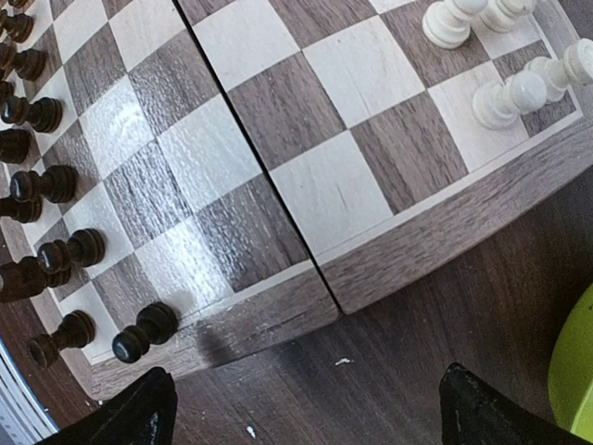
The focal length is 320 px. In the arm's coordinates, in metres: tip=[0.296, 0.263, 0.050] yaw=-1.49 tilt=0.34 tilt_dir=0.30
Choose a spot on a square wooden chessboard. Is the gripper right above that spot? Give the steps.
Square wooden chessboard: pixel (283, 158)
Where the gripper would land: (312, 337)
Gap right in the picture ≈ -0.006 m
Gap up in the picture ≈ 0.073 m
Picture right, in the arm's axes = (cos(yaw), sin(yaw)) = (cos(-1.49), sin(-1.49)) = (0.081, -0.997)
Picture up, in the arm's axes = (-sin(yaw), cos(yaw)) = (0.997, 0.081)
Move = gap right × picture right + gap up × picture up = -0.006 × (0.081, -0.997) + 0.073 × (0.997, 0.081) = (0.072, 0.012) m
Target = tip + move = (0.296, 0.263) + (0.072, 0.012) = (0.368, 0.275) m
Length of the move = √(0.072² + 0.012²) = 0.073 m
Lined up (within 0.02 m)? 0.073 ≥ 0.02, so no
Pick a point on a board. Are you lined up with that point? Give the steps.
Board: pixel (190, 217)
Where the gripper would land: (312, 337)
Gap right in the picture ≈ -0.039 m
Gap up in the picture ≈ 0.055 m
Picture right, in the arm's axes = (cos(yaw), sin(yaw)) = (cos(-1.49), sin(-1.49)) = (0.081, -0.997)
Picture up, in the arm's axes = (-sin(yaw), cos(yaw)) = (0.997, 0.081)
Move = gap right × picture right + gap up × picture up = -0.039 × (0.081, -0.997) + 0.055 × (0.997, 0.081) = (0.052, 0.043) m
Target = tip + move = (0.296, 0.263) + (0.052, 0.043) = (0.348, 0.306) m
Length of the move = √(0.052² + 0.043²) = 0.067 m
Lined up (within 0.02 m)? 0.067 ≥ 0.02, so no
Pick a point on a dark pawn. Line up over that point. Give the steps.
Dark pawn: pixel (157, 324)
Where the gripper would land: (312, 337)
Gap right in the picture ≈ -0.052 m
Gap up in the picture ≈ 0.018 m
Picture right, in the arm's axes = (cos(yaw), sin(yaw)) = (cos(-1.49), sin(-1.49)) = (0.081, -0.997)
Picture up, in the arm's axes = (-sin(yaw), cos(yaw)) = (0.997, 0.081)
Move = gap right × picture right + gap up × picture up = -0.052 × (0.081, -0.997) + 0.018 × (0.997, 0.081) = (0.014, 0.053) m
Target = tip + move = (0.296, 0.263) + (0.014, 0.053) = (0.310, 0.316) m
Length of the move = √(0.014² + 0.053²) = 0.055 m
Lined up before the move (within 0.02 m)? 0.055 ≥ 0.02, so no
